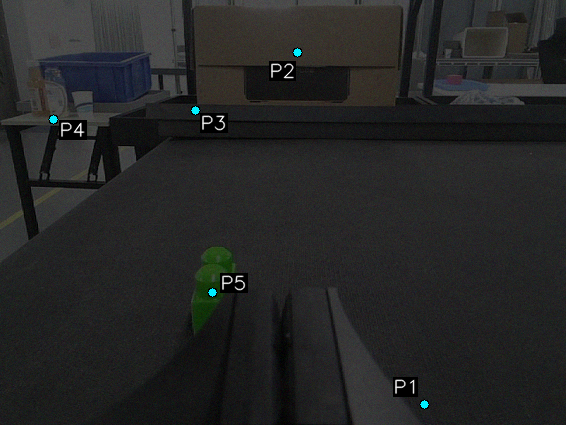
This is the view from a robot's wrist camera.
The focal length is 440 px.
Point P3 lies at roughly 1.01 m from the camera.
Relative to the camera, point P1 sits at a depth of 0.29 m.
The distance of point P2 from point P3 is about 0.26 m.
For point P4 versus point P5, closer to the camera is point P5.
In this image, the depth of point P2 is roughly 0.95 m.
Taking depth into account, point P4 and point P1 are 1.43 m apart.
